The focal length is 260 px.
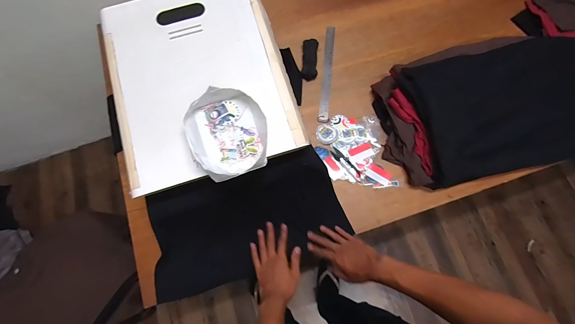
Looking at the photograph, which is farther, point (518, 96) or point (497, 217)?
point (497, 217)

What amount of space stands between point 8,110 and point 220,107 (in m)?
1.923

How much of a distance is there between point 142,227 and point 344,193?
21.77 inches

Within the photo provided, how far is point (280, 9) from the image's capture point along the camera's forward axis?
34.73 inches

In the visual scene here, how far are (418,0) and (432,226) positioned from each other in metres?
1.117

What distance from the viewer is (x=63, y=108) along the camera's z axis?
1811 mm

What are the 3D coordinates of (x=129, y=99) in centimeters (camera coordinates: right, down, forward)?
(-36.8, -14.6, 61.5)

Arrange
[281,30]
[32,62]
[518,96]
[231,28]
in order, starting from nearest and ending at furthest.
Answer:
[231,28] → [281,30] → [518,96] → [32,62]

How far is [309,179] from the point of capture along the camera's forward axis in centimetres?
74.8

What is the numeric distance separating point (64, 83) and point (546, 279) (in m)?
3.158

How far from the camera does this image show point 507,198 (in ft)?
4.799

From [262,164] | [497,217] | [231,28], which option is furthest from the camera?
[497,217]

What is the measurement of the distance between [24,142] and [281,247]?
2044 mm

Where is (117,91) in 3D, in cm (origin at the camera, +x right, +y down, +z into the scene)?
(-40.6, -16.7, 62.8)

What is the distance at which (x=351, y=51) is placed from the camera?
2.694 ft

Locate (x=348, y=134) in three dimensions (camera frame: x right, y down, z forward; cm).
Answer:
(17.3, -7.9, 75.4)

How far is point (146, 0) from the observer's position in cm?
67.6

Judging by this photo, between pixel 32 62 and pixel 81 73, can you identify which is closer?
pixel 32 62

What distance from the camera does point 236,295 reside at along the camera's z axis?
1375 mm

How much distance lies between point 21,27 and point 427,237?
2738 millimetres

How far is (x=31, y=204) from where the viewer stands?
1.550 meters

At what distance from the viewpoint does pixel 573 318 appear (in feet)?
4.408

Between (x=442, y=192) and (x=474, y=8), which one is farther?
(x=474, y=8)
